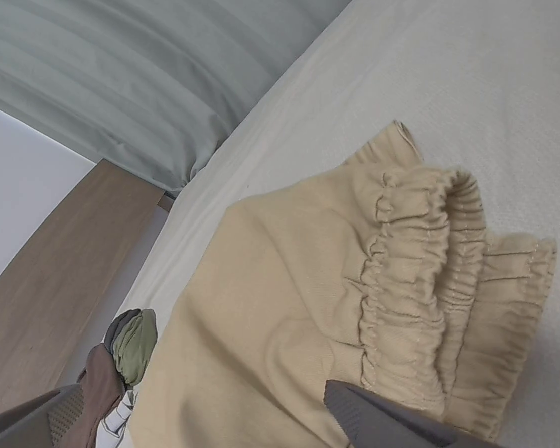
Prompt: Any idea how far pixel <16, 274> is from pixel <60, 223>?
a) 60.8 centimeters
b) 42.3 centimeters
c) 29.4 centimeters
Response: c

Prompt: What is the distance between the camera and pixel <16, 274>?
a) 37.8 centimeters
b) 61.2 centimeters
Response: b

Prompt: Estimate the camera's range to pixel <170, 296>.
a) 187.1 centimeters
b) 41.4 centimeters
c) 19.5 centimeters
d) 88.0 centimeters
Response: b

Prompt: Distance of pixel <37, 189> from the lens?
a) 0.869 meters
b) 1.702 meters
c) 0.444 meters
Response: a

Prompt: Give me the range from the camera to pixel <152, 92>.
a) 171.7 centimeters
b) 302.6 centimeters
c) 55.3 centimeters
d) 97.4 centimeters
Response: d

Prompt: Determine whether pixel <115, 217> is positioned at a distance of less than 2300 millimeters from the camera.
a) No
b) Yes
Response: b

